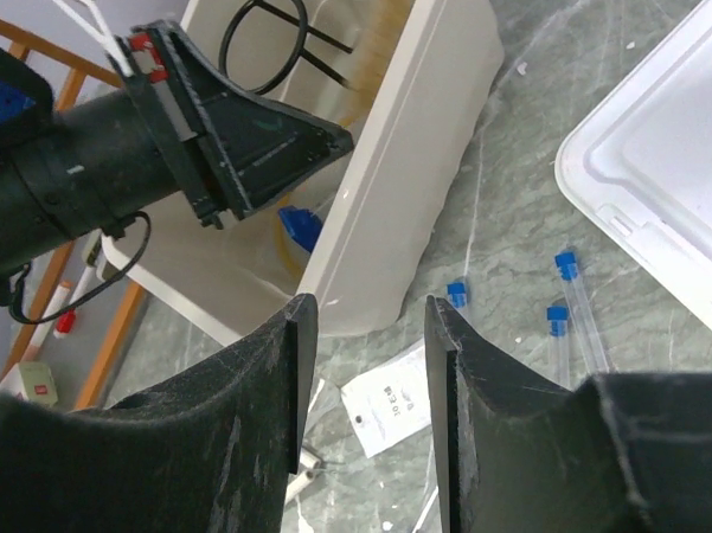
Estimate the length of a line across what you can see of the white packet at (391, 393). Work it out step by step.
Real size ~ 5.6 cm
Endpoints: (377, 367), (413, 432)
Size in pixels = sqrt((413 - 377)**2 + (432 - 367)**2) = 74 px
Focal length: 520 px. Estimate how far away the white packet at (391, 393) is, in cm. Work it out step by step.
Depth = focal length * real size / size in pixels = 520 * 5.6 / 74 = 39.4 cm
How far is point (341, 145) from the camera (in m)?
0.305
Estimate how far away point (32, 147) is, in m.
0.223
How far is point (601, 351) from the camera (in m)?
0.325
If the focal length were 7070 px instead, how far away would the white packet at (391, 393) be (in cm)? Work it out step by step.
Depth = focal length * real size / size in pixels = 7070 * 5.6 / 74 = 535.0 cm
